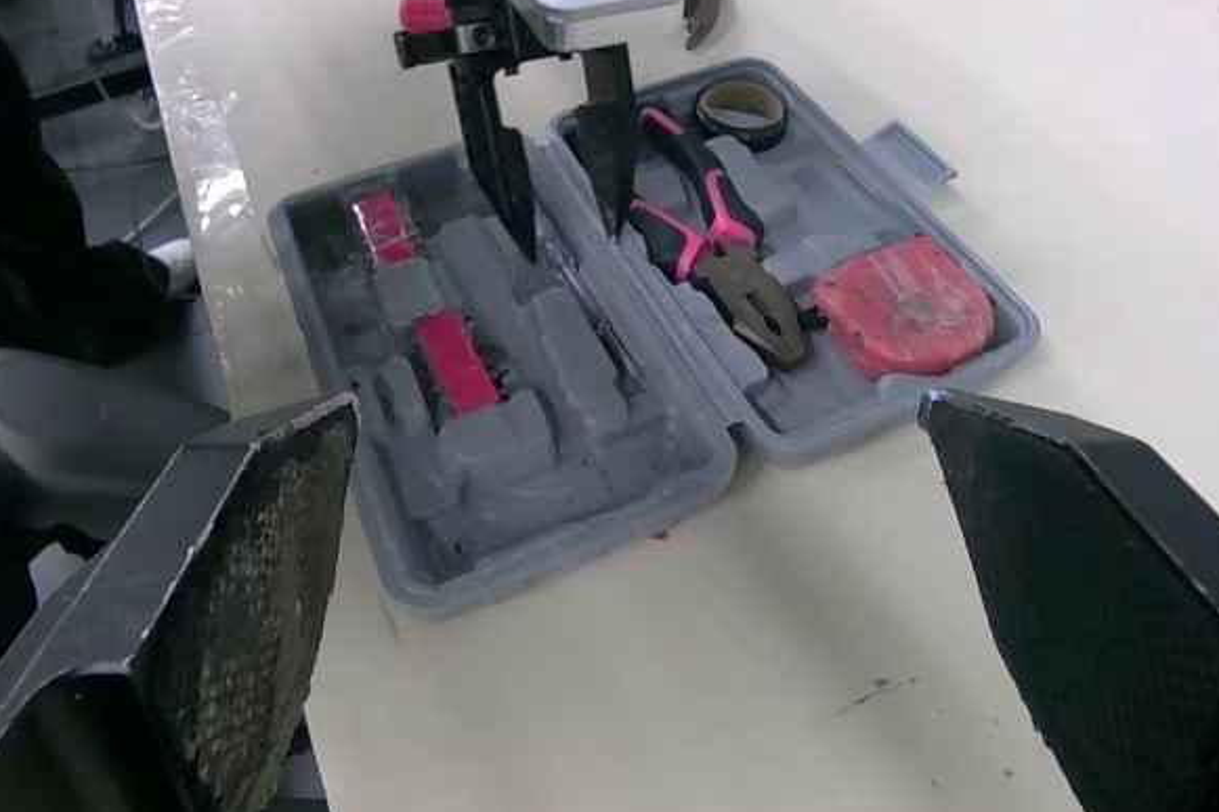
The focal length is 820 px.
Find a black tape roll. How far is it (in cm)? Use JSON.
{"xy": [741, 99], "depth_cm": 37.8}
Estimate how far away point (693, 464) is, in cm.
26.3
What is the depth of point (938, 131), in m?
0.37
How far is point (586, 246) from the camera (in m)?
0.32
